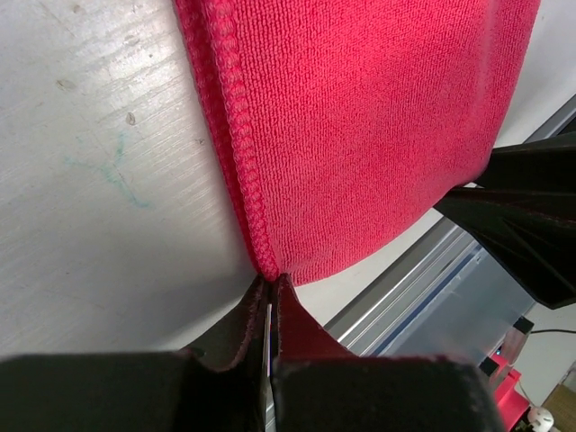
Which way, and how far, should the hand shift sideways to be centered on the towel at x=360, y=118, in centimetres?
3 centimetres right.
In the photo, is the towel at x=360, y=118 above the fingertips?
Yes.
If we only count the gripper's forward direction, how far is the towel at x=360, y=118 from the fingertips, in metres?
0.03 metres.
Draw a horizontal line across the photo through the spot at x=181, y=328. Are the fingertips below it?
No.
